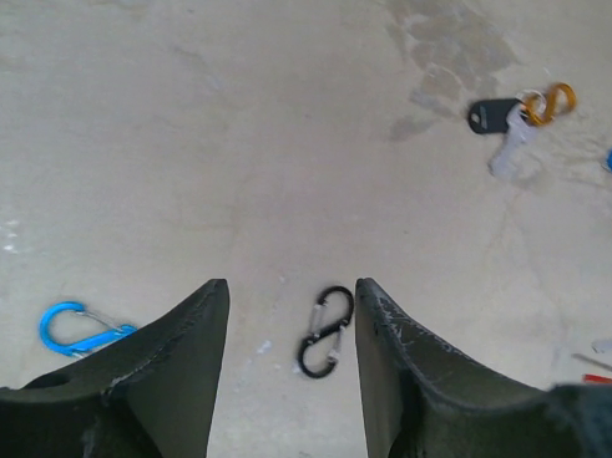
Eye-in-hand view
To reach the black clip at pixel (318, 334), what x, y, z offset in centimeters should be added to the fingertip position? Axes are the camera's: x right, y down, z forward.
(0.8, 4.4, 11.5)
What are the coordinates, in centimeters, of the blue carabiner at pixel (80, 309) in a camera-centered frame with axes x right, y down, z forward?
(-10.9, 4.6, 22.1)
